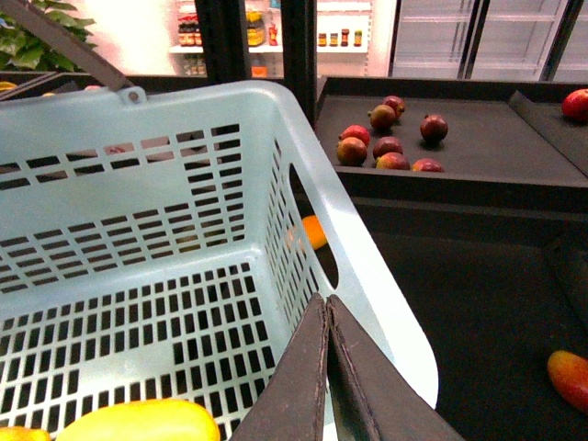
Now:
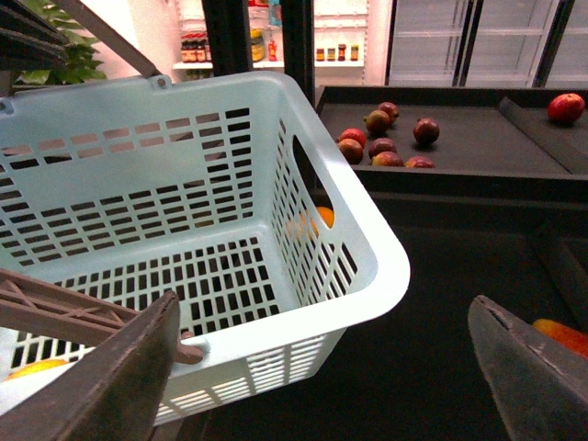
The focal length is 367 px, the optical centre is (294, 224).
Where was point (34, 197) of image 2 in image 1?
out of view
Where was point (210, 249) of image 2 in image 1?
[197, 277]
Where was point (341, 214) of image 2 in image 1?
[346, 277]
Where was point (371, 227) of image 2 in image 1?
[386, 310]
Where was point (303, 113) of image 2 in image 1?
[302, 139]
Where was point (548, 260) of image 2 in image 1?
[564, 277]
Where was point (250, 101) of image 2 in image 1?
[240, 116]
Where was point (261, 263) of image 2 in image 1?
[253, 294]
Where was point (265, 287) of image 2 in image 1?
[258, 324]
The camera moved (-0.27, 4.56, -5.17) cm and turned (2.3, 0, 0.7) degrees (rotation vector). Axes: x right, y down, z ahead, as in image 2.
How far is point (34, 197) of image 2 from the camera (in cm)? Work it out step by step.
Match in image 1: out of view, so can't triangulate
Estimated depth ≈ 36.6 cm
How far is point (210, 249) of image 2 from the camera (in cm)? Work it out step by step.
Match in image 1: (197, 277)
Lens distortion: small
With the camera's turn undone = (197, 277) rotated by (-2.3, 0, -0.7) degrees = (197, 293)
Disparity in y = 293 - 249 = 44 px
Pixels from centre = 293 - 224 = 69 px
Depth = (focal length · move down - pixels from centre · move ahead) / disparity = (367 · 4.56 - 69 · (-5.17)) / 44 = (1673.52 - (-356.73)) / 44 = 2030.25 / 44 = 46.1 cm
